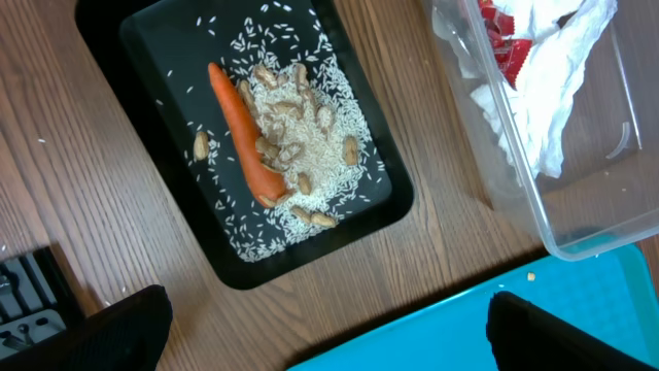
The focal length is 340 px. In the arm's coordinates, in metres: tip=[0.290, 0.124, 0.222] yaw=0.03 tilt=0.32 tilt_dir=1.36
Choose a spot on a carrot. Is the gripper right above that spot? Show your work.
Carrot: at (266, 184)
Going straight down, the gripper lands at: (312, 187)
Error right in the picture ≈ -0.042 m
Error up in the picture ≈ 0.004 m
Picture right, in the arm's axes = (cos(yaw), sin(yaw)) = (cos(0.03), sin(0.03)) = (1.000, 0.030)
Picture up, in the arm's axes = (-sin(yaw), cos(yaw)) = (-0.030, 1.000)
Move = error right · picture right + error up · picture up = -0.042 · (1.000, 0.030) + 0.004 · (-0.030, 1.000) = (-0.042, 0.003) m
New position = tip + move = (0.290, 0.124) + (-0.042, 0.003) = (0.248, 0.127) m
Length of the move = √((-0.042)² + 0.003²) = 0.042 m
Lined up (within 0.02 m)? 0.042 ≥ 0.02, so no
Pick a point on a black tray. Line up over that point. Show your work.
Black tray: at (101, 15)
Going straight down, the gripper lands at: (312, 187)
Error right in the picture ≈ -0.182 m
Error up in the picture ≈ 0.151 m
Picture right, in the arm's axes = (cos(yaw), sin(yaw)) = (cos(0.03), sin(0.03)) = (1.000, 0.030)
Picture up, in the arm's axes = (-sin(yaw), cos(yaw)) = (-0.030, 1.000)
Move = error right · picture right + error up · picture up = -0.182 · (1.000, 0.030) + 0.151 · (-0.030, 1.000) = (-0.187, 0.146) m
New position = tip + move = (0.290, 0.124) + (-0.187, 0.146) = (0.103, 0.270) m
Length of the move = √((-0.187)² + 0.146²) = 0.237 m
Already lined up (within 0.02 m)? 0.237 ≥ 0.02, so no
